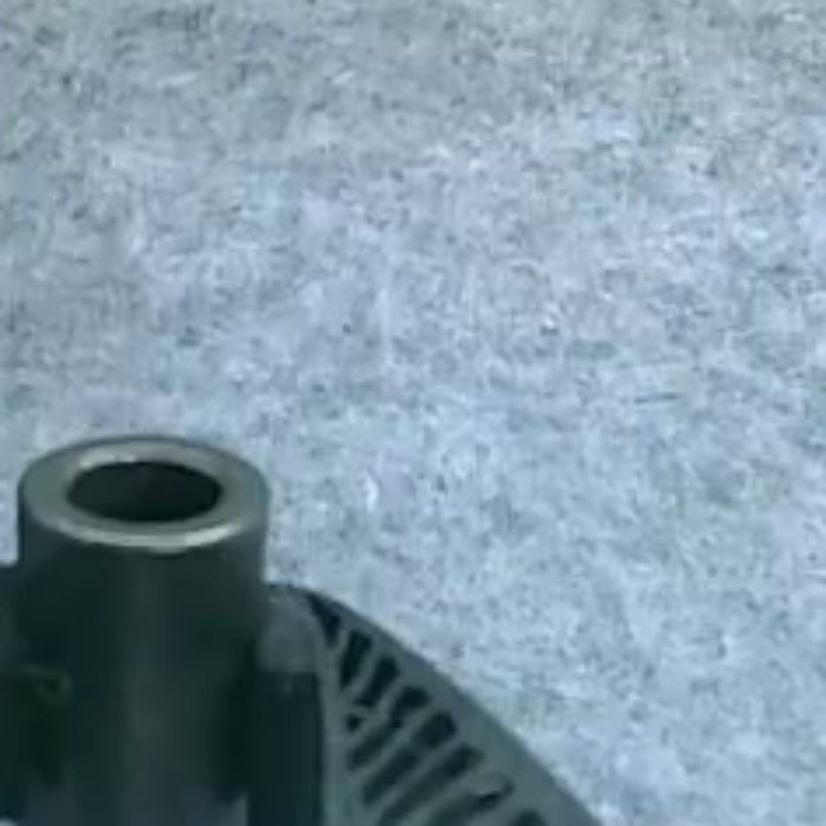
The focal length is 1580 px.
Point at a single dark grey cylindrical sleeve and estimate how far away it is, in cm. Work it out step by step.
Pixel: (138, 547)
Edges: (14, 687), (252, 695)
Apparent size = sqrt((252 - 14)**2 + (695 - 687)**2) = 238 px
Actual size ~ 1.8 cm
Distance = focal length * actual size / apparent size = 1580 * 1.8 / 238 = 11.9 cm
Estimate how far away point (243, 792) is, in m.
0.124
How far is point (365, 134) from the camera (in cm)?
22.2
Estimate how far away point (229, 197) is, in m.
0.218
